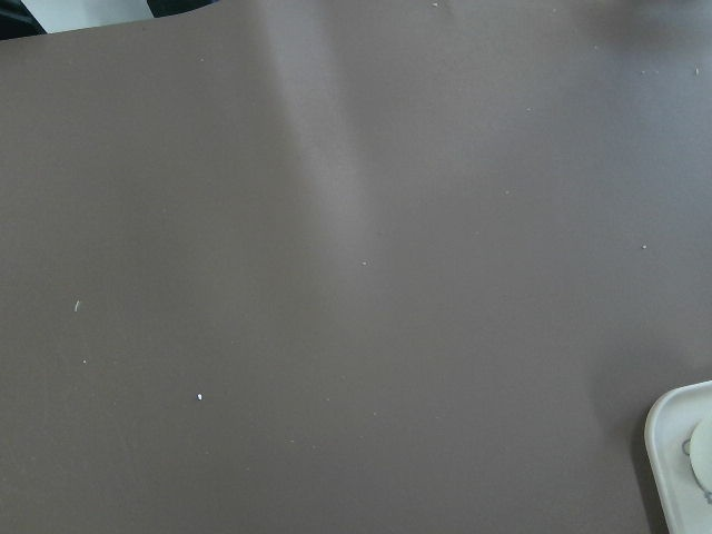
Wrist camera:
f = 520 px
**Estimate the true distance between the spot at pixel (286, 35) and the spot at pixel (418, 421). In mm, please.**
295 millimetres

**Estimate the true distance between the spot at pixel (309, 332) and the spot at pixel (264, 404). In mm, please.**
55 millimetres

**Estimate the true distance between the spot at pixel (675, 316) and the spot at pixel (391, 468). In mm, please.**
228 millimetres

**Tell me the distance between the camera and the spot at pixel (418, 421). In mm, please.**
340 millimetres

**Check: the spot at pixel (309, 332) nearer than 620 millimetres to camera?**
Yes

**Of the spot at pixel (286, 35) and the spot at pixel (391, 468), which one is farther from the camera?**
The spot at pixel (286, 35)

